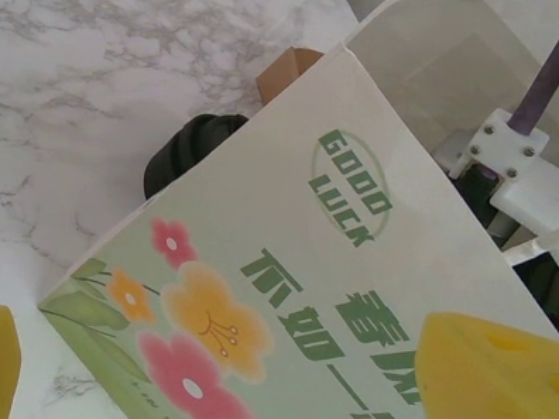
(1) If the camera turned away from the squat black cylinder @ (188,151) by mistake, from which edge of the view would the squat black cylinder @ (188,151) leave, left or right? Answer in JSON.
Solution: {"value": "left"}
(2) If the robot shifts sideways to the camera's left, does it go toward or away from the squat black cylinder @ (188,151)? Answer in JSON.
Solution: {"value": "toward"}
